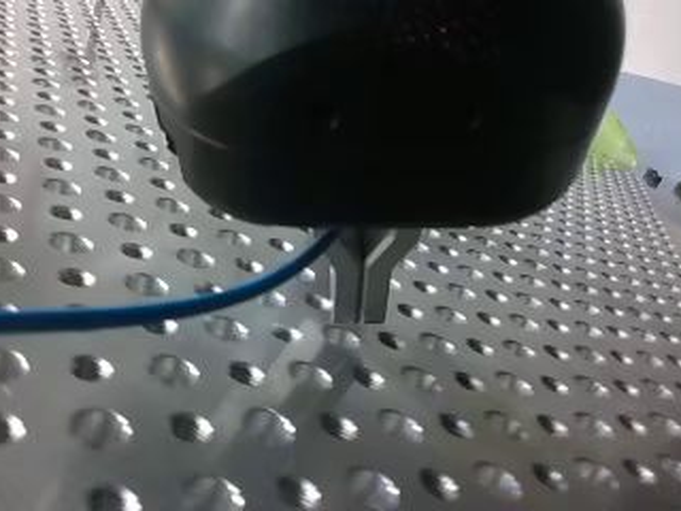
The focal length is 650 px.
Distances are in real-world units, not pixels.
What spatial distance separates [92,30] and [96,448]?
28.7 cm

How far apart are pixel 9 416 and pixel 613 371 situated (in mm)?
159

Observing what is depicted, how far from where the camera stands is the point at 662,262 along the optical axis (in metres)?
0.333

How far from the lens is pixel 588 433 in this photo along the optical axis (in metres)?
0.151

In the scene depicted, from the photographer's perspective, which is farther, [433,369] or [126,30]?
[126,30]

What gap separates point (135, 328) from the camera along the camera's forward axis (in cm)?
12.2

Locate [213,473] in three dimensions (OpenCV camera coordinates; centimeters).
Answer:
(-1.9, 3.3, 9.7)

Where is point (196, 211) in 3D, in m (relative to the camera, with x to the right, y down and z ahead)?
(-0.040, -0.012, 0.179)

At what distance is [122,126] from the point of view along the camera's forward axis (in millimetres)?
219

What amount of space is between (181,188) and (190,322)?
0.228 ft

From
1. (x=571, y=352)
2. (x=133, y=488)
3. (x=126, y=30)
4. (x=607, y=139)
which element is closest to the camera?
(x=133, y=488)

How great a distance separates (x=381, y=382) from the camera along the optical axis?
138 mm

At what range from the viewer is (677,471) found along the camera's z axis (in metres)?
0.152

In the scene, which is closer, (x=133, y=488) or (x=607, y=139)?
(x=133, y=488)

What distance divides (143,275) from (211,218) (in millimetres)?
43

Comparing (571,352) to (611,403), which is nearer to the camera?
(611,403)

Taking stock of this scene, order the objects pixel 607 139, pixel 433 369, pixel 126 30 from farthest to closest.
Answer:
pixel 607 139, pixel 126 30, pixel 433 369

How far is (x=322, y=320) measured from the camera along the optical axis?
152 mm

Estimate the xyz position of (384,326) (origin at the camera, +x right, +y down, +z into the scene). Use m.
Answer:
(0.011, 0.018, 0.160)

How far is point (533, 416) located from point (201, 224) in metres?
0.096

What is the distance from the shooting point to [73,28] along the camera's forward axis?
31.4cm

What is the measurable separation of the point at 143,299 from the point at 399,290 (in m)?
0.077

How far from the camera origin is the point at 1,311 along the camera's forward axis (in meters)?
0.109
